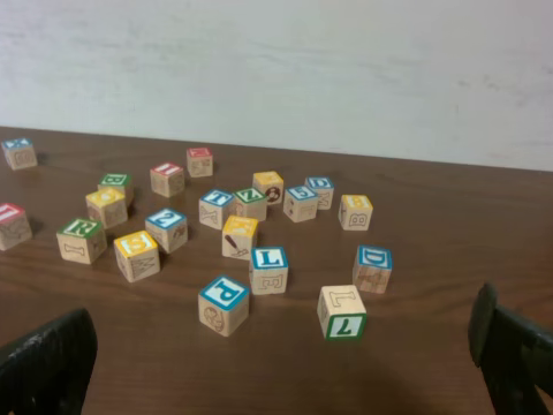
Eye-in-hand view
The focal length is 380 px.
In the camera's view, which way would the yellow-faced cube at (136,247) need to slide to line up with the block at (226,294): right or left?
right

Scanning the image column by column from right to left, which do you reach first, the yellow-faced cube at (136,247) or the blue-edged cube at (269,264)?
the blue-edged cube

